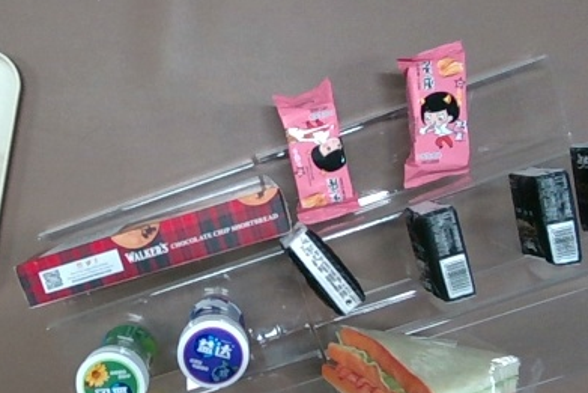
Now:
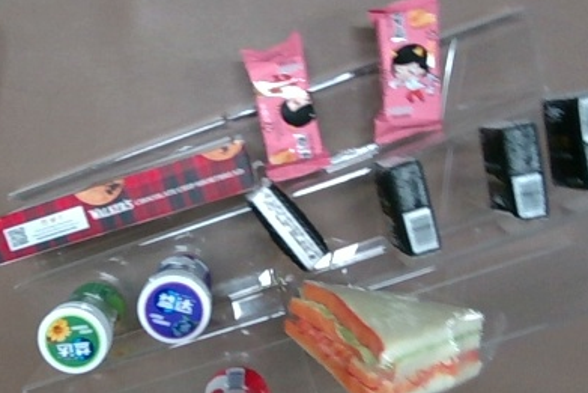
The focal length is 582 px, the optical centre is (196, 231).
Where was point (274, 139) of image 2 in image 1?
[306, 183]
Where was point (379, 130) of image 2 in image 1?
[409, 174]
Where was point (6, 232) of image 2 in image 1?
[42, 275]
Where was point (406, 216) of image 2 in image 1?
[442, 261]
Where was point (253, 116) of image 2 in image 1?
[282, 159]
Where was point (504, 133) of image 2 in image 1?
[537, 181]
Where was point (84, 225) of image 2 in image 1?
[120, 268]
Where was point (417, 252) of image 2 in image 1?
[452, 297]
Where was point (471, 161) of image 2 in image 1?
[496, 205]
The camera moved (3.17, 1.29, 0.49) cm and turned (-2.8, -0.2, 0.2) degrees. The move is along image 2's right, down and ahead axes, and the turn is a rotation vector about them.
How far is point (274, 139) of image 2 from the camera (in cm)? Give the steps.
Match in image 1: (306, 183)
Lens distortion: small
Without the rotation = (306, 183) rotated by (2.8, 0.2, -0.2) degrees = (308, 154)
Parallax in x = 308 - 274 = 34 px
Pixels from centre = 308 - 196 = 112 px
Depth = (focal length * move right - pixels from centre * move ahead) / parallax = (582 * 3.17 - 112 * 0.49) / 34 = (1844.94 - 54.88) / 34 = 1790.06 / 34 = 52.6 cm
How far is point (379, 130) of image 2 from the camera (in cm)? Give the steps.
Match in image 1: (409, 174)
Lens distortion: small
Without the rotation = (409, 174) rotated by (2.8, 0.2, -0.2) degrees = (412, 144)
Parallax in x = 412 - 379 = 33 px
Pixels from centre = 412 - 196 = 216 px
Depth = (focal length * move right - pixels from centre * move ahead) / parallax = (582 * 3.17 - 216 * 0.49) / 33 = (1844.94 - 105.84) / 33 = 1739.1 / 33 = 52.7 cm
